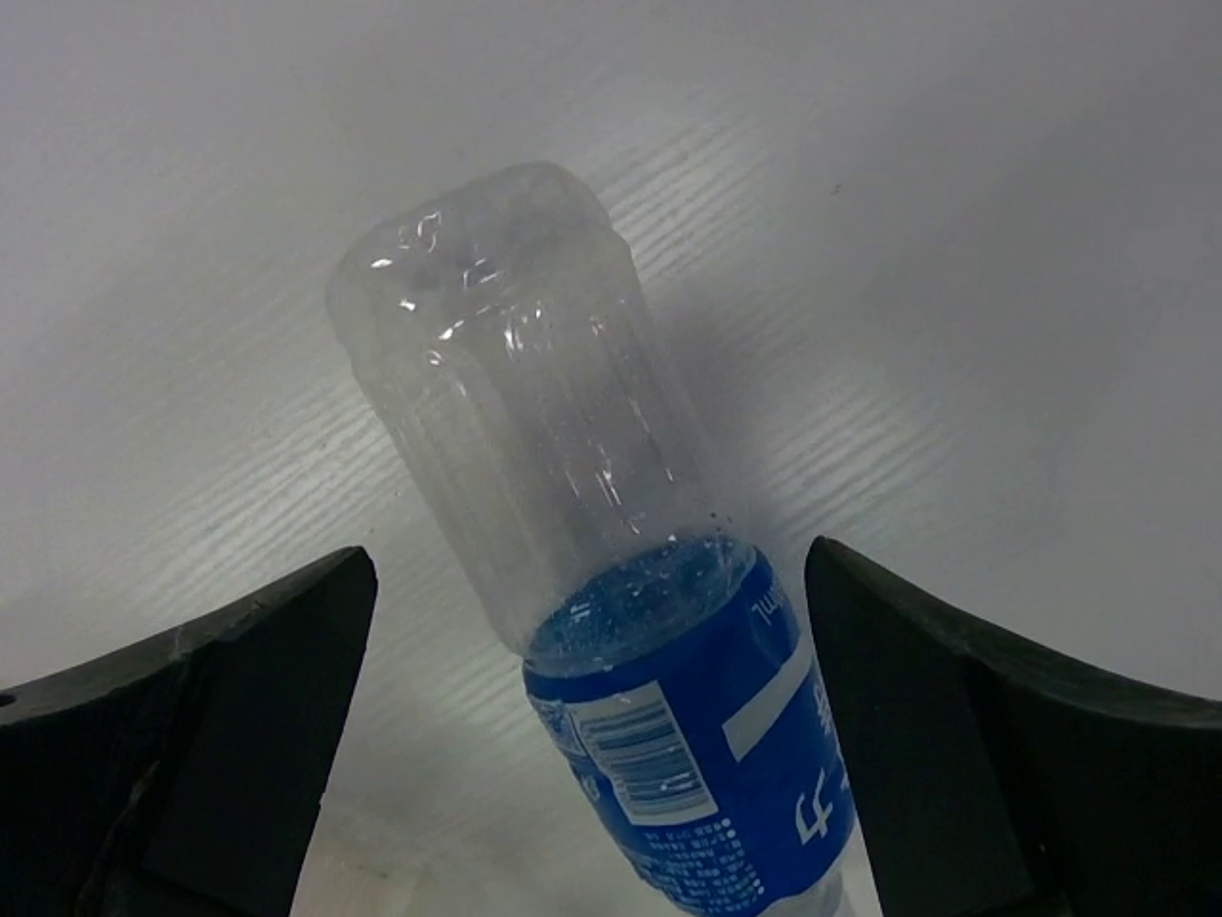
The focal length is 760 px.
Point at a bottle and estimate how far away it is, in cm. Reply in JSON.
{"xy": [489, 314], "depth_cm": 19.1}
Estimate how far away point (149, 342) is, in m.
0.196
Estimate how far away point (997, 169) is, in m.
0.186
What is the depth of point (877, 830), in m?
0.111
